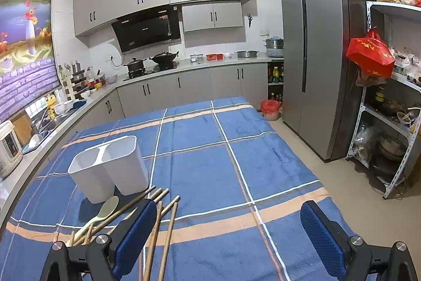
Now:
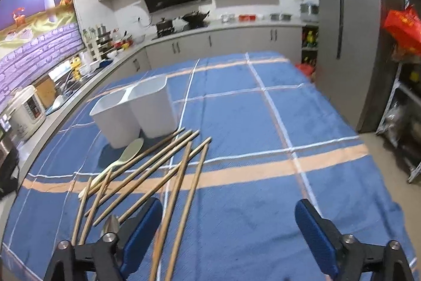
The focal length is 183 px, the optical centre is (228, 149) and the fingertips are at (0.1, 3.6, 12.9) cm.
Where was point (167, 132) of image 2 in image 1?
[140, 190]
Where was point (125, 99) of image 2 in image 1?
[99, 160]
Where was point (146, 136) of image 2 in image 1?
[121, 194]
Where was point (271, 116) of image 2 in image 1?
[234, 170]
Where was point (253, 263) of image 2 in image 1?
out of view
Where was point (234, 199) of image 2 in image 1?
[204, 252]
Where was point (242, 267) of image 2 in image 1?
out of view
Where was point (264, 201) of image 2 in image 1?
[231, 252]
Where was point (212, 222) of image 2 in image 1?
[187, 273]
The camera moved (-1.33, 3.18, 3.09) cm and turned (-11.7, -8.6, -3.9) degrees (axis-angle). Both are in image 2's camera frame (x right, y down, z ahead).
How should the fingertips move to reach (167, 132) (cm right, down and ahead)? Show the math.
Match in image 1: (140, 190)
Lens distortion: too large to triangulate
Estimated depth ≈ 32.2 cm
Right of the camera ≈ -11.1 cm
Down from the camera ≈ -3.0 cm
From the fingertips = (right, down, depth) − fingertips = (-11.1, -3.0, 32.2) − (0.1, 3.6, 12.9) = (-11.2, -6.6, 19.3) cm
If I closed now, would that point be between the fingertips? no
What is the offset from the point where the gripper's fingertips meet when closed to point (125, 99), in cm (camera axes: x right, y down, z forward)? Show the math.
Match in image 1: (99, 160)
Lens distortion: too large to triangulate
Estimated depth ≈ 27.7 cm
Right of the camera ≈ -18.1 cm
Down from the camera ≈ -8.8 cm
From the fingertips = (right, down, depth) − fingertips = (-18.1, -8.8, 27.7) − (0.1, 3.6, 12.9) = (-18.2, -12.4, 14.8) cm
If I closed now, would that point be between the fingertips? no
